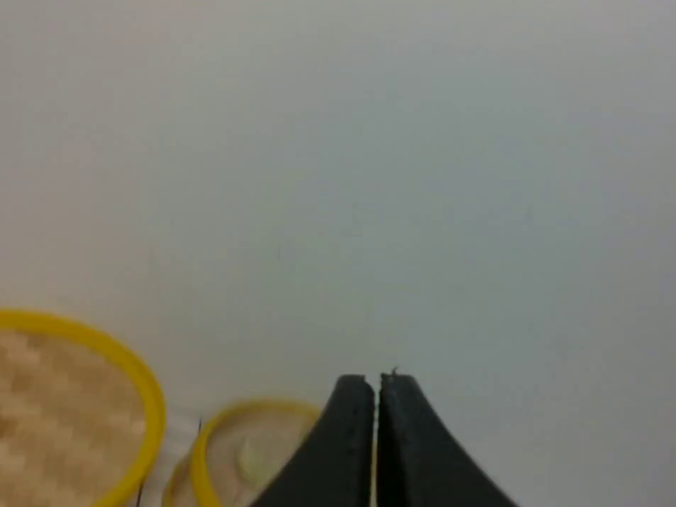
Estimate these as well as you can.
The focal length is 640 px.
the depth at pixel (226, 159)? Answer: about 54.0 cm
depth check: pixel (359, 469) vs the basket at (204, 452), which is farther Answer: the basket at (204, 452)
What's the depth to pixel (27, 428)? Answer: about 52.1 cm
